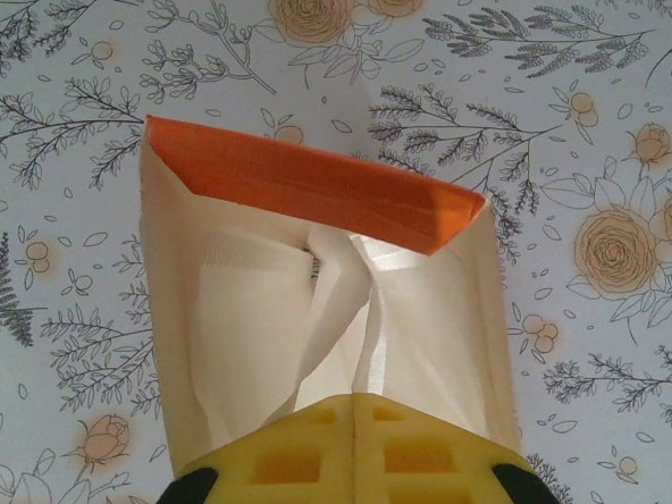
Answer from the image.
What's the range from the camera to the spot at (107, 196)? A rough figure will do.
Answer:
The camera is 19 cm from the spot at (107, 196).
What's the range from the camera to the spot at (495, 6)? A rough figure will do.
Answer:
The camera is 21 cm from the spot at (495, 6).
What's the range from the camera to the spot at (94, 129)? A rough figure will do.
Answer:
The camera is 20 cm from the spot at (94, 129).
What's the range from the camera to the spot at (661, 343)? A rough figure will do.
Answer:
The camera is 19 cm from the spot at (661, 343).
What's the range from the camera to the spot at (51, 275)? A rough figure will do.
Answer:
The camera is 19 cm from the spot at (51, 275).
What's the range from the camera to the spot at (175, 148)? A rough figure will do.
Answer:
The camera is 7 cm from the spot at (175, 148).
